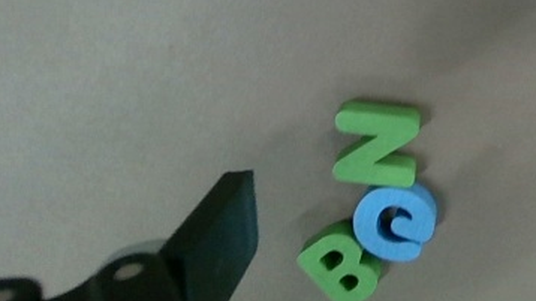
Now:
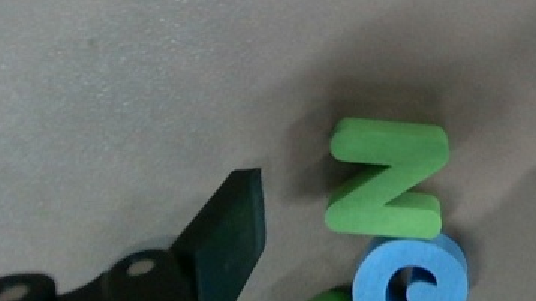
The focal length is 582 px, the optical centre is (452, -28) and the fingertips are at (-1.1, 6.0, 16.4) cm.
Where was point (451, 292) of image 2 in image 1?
[422, 225]
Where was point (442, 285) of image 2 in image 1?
[416, 220]
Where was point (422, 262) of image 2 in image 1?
[401, 204]
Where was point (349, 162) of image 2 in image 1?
[348, 133]
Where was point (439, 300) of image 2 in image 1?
[414, 230]
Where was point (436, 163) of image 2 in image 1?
[411, 134]
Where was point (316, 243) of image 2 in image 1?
[328, 188]
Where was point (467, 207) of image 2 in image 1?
[437, 164]
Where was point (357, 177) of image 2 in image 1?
[354, 142]
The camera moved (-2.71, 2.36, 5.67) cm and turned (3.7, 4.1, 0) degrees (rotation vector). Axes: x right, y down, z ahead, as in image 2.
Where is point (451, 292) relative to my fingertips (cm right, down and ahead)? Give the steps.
In image 1: (422, 225)
Lens distortion: small
Corrected for the turn = (422, 225) rotated by (-3.7, -4.1, 0) degrees = (378, 273)
Disparity in x = 378 - 451 = -73 px
Pixels from centre = 378 - 452 = -74 px
Depth = (focal length · move right - pixels from centre · move ahead) / disparity = (582 · (-2.71) - (-74) · 5.67) / (-73) = (-1577.22 - (-419.58)) / (-73) = -1157.64 / (-73) = 15.9 cm
Right of the camera = (x - centre x) · depth / focal length = (451 - 452) · 15.9 / 582 = 0.0 cm
Down from the camera = (y - centre y) · depth / focal length = (292 - (-28)) · 15.9 / 582 = 8.7 cm
Offset = (right, down, depth) - fingertips = (0.0, 8.7, 15.9) - (-1.1, 6.0, 16.4) = (1.1, 2.7, -0.5) cm
If I closed now, would that point be between the fingertips? no
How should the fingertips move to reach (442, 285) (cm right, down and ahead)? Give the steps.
In image 1: (416, 220)
Lens distortion: small
Corrected for the turn = (416, 220) rotated by (-3.7, -4.1, 0) degrees = (372, 268)
Disparity in x = 372 - 442 = -70 px
Pixels from centre = 372 - 452 = -80 px
Depth = (focal length · move right - pixels from centre · move ahead) / disparity = (582 · (-2.71) - (-80) · 5.67) / (-70) = (-1577.22 - (-453.6)) / (-70) = -1123.62 / (-70) = 16.1 cm
Right of the camera = (x - centre x) · depth / focal length = (442 - 452) · 16.1 / 582 = -0.3 cm
Down from the camera = (y - centre y) · depth / focal length = (285 - (-28)) · 16.1 / 582 = 8.7 cm
Offset = (right, down, depth) - fingertips = (-0.3, 8.7, 16.1) - (-1.1, 6.0, 16.4) = (0.8, 2.7, -0.3) cm
If I closed now, would that point be between the fingertips? no
